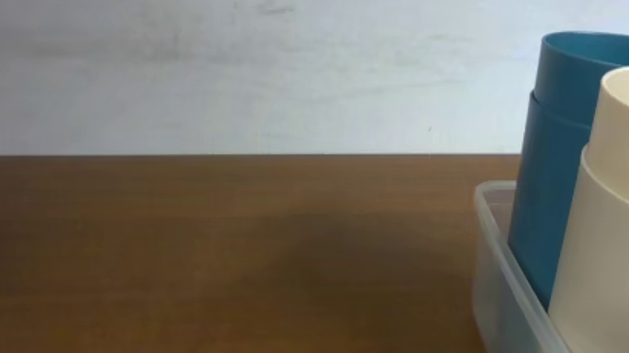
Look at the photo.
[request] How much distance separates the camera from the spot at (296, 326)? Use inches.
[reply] 13.8
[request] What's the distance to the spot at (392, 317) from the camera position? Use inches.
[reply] 13.8
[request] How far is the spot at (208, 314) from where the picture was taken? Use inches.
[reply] 14.4
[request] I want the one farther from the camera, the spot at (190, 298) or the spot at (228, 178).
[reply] spot at (228, 178)
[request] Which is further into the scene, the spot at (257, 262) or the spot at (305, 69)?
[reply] spot at (305, 69)
